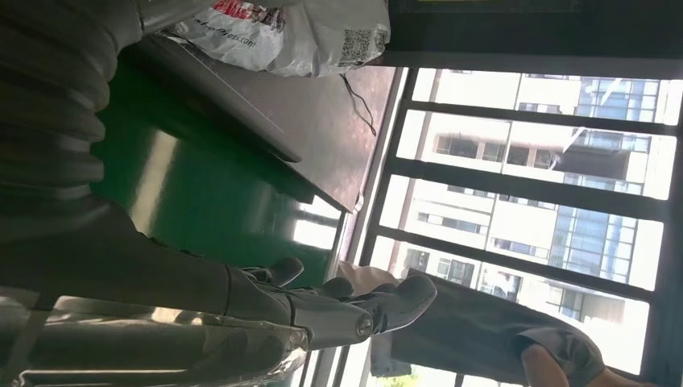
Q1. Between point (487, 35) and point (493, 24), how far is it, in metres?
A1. 0.012

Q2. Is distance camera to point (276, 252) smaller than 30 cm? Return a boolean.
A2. false

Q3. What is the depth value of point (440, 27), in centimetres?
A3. 36.7

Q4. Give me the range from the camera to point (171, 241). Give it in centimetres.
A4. 35.8

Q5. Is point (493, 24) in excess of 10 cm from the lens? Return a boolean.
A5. true

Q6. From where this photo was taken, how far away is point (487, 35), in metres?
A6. 0.342

